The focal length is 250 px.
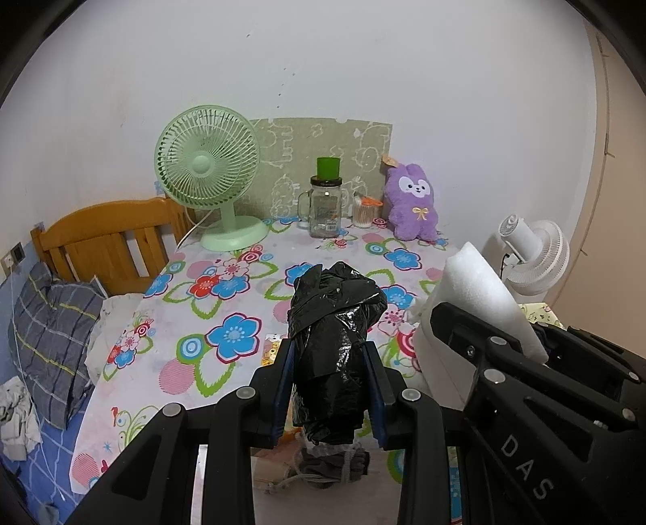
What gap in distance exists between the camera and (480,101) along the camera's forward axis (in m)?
0.50

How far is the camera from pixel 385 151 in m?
0.61

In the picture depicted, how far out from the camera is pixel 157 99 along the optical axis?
424 mm

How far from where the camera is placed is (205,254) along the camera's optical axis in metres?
0.52

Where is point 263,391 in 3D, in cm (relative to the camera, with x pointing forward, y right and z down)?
(7.7, -2.1, 3.7)

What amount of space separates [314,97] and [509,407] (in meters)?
0.69

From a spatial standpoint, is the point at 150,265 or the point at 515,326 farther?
the point at 150,265

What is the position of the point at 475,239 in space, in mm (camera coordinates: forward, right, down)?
(789, 549, -159)

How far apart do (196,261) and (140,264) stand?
0.43 metres

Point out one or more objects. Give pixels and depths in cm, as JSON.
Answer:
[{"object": "flowered desk", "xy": [226, 291], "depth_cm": 41.8}, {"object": "green fan", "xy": [208, 158], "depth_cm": 36.9}]

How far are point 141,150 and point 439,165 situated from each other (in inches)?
35.03

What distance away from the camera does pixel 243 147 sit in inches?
15.23

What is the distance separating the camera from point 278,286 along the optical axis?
1.423ft

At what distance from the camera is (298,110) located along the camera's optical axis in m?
0.52

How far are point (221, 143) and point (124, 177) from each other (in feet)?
1.56

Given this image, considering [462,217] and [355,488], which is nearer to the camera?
[355,488]

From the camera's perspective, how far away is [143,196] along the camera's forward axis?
582 mm

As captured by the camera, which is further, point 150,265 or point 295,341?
point 150,265
